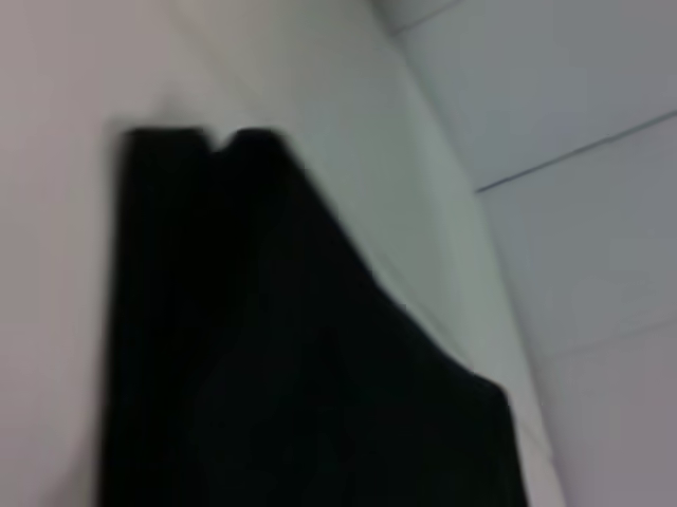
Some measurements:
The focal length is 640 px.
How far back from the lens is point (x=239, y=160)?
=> 0.353m
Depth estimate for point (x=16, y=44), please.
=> 0.243m
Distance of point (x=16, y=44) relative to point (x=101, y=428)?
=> 0.146m
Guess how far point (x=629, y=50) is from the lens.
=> 1.029m
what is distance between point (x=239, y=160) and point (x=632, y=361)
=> 0.813m
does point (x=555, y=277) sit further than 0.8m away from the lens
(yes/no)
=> yes
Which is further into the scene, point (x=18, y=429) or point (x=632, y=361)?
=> point (x=632, y=361)
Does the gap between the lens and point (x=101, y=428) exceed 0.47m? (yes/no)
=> no
